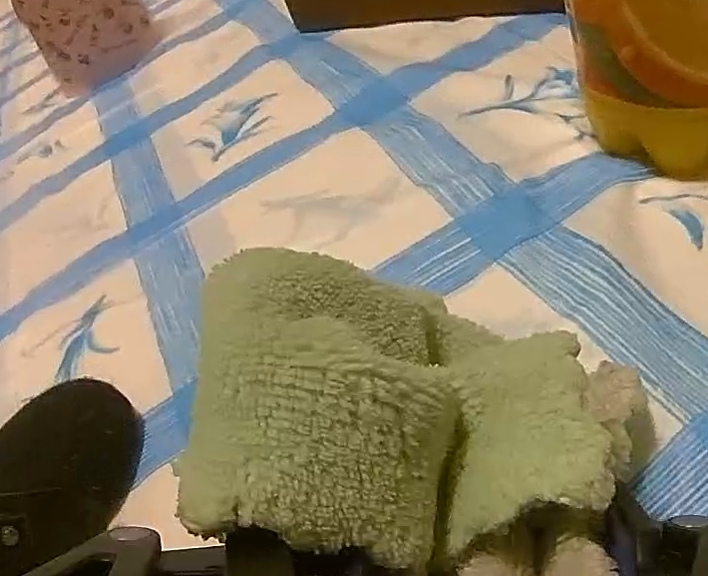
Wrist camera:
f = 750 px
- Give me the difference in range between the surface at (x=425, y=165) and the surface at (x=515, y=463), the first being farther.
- 0.168 metres
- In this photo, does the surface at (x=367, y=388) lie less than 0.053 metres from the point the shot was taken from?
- No
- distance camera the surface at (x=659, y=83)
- 0.216 metres
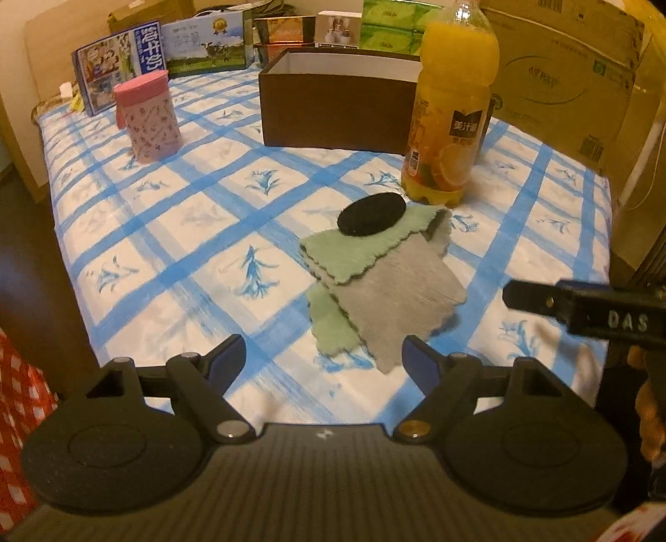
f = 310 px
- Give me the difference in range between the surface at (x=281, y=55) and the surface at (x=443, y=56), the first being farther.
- 0.243 metres
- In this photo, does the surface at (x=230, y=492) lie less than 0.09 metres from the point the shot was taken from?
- Yes
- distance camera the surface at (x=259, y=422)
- 0.196 metres
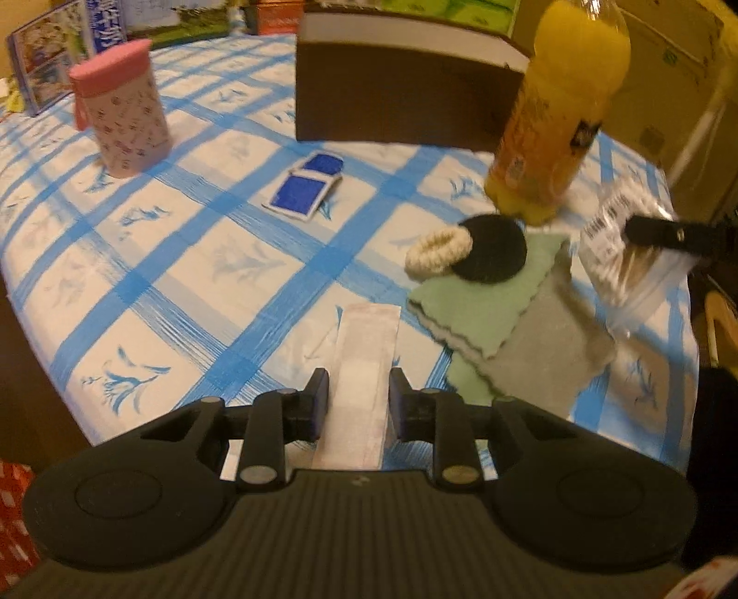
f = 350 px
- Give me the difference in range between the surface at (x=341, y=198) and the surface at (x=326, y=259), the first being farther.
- 0.040 metres
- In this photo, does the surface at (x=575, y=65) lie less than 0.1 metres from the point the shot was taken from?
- No
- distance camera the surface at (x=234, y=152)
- 0.324 metres
